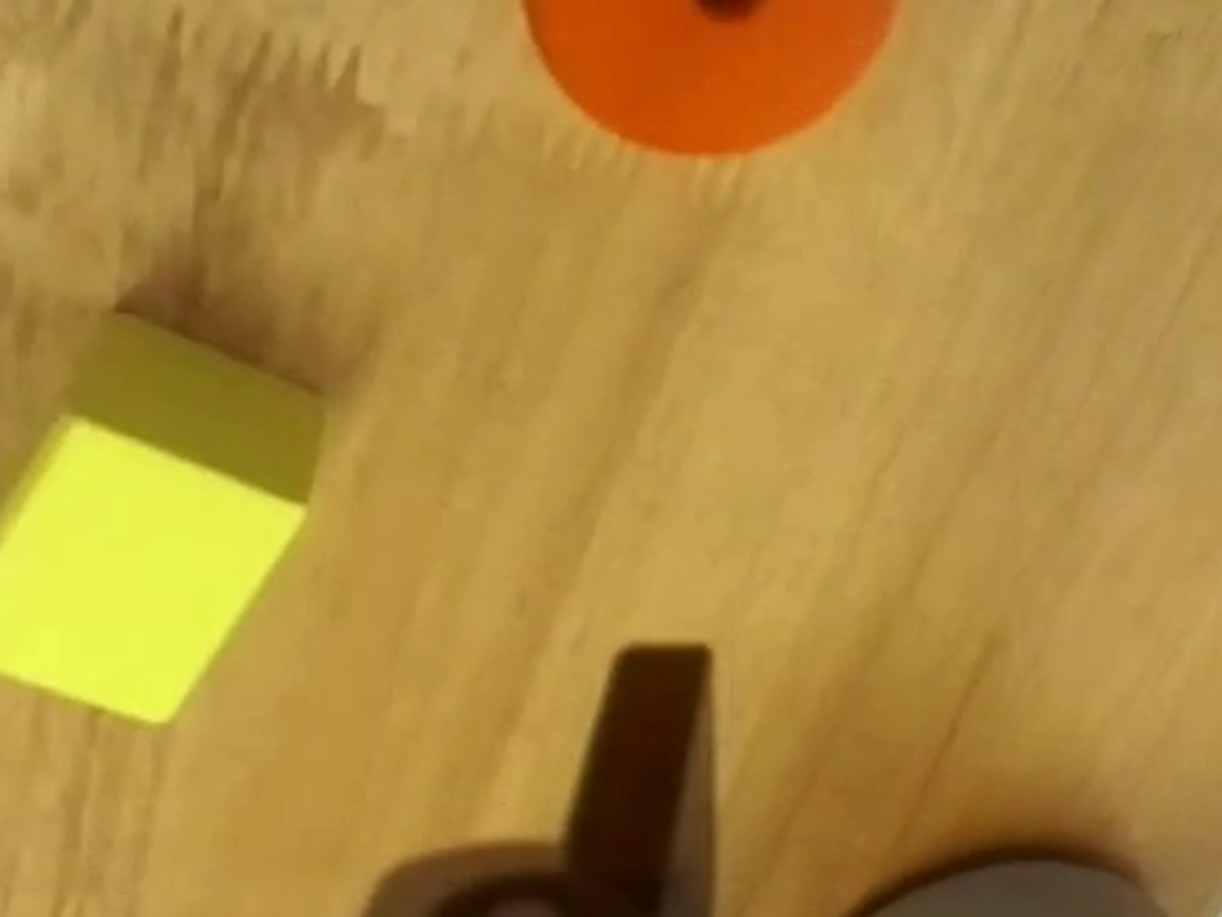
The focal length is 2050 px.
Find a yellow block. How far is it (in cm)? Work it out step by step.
Location: (149, 521)
Endpoints: (59, 691), (234, 363)
Span in pixels = sqrt((234 - 59)**2 + (691 - 363)**2) = 372 px
True span ~ 4.2 cm
Distance = focal length * true span / span in pixels = 2050 * 4.2 / 372 = 23.1 cm
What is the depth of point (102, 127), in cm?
22.7
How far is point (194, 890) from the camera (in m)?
0.291
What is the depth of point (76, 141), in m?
0.226
